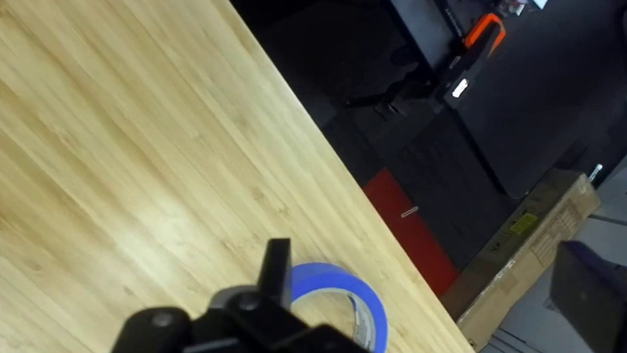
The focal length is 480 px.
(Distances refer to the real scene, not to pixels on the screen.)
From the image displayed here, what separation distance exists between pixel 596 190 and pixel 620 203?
11.1 cm

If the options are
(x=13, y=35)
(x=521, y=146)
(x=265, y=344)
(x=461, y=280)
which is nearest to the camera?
(x=265, y=344)

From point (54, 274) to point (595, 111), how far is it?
0.56m

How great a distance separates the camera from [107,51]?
278 millimetres

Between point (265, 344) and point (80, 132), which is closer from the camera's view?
point (265, 344)

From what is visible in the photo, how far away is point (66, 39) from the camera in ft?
0.89

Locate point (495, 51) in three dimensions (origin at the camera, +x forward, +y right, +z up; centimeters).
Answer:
(48.5, 18.3, 12.6)

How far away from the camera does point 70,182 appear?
0.911 ft

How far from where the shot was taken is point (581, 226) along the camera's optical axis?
147.6 centimetres

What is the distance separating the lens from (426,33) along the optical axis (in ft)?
1.51

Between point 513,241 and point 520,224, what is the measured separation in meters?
0.06

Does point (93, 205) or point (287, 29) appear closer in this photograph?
point (93, 205)

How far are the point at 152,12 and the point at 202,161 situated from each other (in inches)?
3.50

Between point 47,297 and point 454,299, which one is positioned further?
point 454,299

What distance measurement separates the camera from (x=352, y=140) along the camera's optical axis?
1.29m

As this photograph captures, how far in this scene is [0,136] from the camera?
26.3 cm

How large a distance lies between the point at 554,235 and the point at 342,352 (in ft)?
5.04

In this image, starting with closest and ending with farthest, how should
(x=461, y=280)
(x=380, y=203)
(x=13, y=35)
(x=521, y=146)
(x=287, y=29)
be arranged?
(x=13, y=35) < (x=521, y=146) < (x=287, y=29) < (x=380, y=203) < (x=461, y=280)

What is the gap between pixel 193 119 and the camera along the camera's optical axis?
0.982ft

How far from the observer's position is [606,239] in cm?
138.4

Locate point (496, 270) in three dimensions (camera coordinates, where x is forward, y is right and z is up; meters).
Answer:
(1.413, 0.549, -0.280)

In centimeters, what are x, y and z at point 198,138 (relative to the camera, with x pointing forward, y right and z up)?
(30.1, -7.0, 2.3)

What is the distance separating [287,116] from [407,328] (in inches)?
7.62
